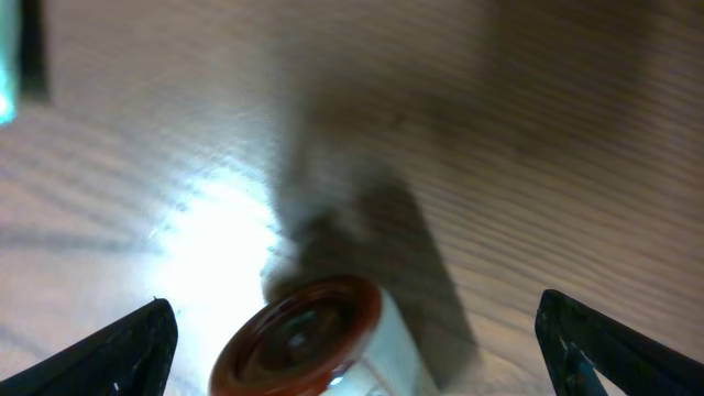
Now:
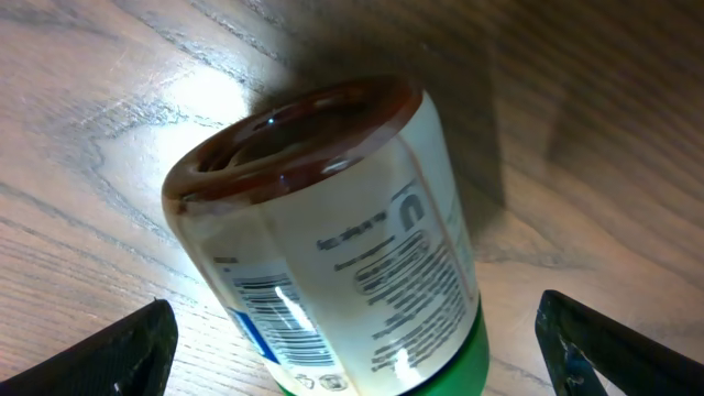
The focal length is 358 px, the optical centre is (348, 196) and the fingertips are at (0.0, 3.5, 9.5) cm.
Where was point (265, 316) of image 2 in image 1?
out of view
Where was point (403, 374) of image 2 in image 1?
out of view
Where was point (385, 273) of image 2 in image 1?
out of view
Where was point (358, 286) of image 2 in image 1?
out of view
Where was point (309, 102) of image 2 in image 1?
[307, 293]
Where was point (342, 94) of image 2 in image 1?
[331, 288]
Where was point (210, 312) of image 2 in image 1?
out of view
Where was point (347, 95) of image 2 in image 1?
[334, 290]
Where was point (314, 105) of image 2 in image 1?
[311, 295]
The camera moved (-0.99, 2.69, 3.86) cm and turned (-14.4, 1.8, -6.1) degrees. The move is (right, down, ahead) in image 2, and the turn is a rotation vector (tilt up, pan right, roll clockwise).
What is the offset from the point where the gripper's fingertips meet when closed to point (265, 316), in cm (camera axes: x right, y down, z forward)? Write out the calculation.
Same point in image 1: out of view, so can't triangulate
Depth by eye ≈ 7.9 cm
Right of the camera = (x - centre x) · depth / focal length = (265 - 348) · 7.9 / 358 = -1.8 cm
Down from the camera = (y - centre y) · depth / focal length = (316 - 196) · 7.9 / 358 = 2.6 cm
From the fingertips = (right, down, depth) - fingertips = (-1.8, 2.6, 7.9) - (0.0, 3.5, 9.5) = (-1.8, -0.9, -1.6) cm
Would the fingertips close on that exact spot? maybe
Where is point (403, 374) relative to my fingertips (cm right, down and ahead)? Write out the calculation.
Same point in image 1: out of view, so can't triangulate
Depth by eye ≈ 8.7 cm
Right of the camera = (x - centre x) · depth / focal length = (403 - 348) · 8.7 / 358 = 1.3 cm
Down from the camera = (y - centre y) · depth / focal length = (374 - 196) · 8.7 / 358 = 4.3 cm
From the fingertips = (right, down, depth) - fingertips = (1.3, 4.3, 8.7) - (0.0, 3.5, 9.5) = (1.3, 0.8, -0.8) cm
Would the fingertips close on that exact spot? yes
